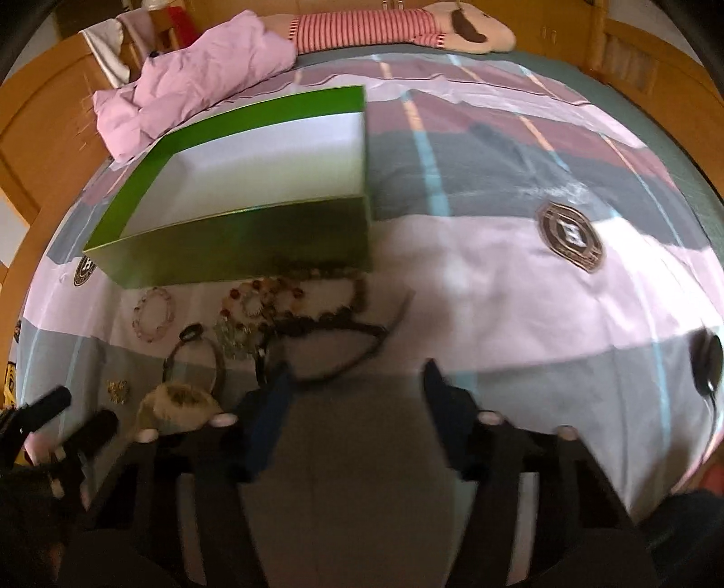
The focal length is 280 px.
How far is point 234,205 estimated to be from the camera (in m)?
0.261

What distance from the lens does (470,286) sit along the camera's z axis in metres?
0.188

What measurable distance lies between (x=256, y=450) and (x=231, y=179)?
0.309 m

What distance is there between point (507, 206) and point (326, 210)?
0.580ft

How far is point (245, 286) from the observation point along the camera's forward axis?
20.7 cm

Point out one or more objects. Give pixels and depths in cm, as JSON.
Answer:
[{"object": "bedspread", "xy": [475, 279], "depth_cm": 19.0}, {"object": "big emblem", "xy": [570, 237], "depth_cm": 19.9}]

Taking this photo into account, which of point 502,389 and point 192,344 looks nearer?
point 502,389

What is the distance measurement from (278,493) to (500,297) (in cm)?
19.7

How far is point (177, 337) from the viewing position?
0.630 ft

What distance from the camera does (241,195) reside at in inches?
10.55

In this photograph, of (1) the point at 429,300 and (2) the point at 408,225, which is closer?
(1) the point at 429,300

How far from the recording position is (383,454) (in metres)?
0.141

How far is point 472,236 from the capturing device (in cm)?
21.0

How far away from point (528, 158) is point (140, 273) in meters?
0.413

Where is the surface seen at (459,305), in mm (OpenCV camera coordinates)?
(70, 8, 182)

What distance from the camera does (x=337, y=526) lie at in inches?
4.69

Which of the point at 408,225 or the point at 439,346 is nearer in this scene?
the point at 439,346

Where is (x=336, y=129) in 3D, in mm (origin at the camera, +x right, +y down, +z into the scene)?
(-25, -195, 287)
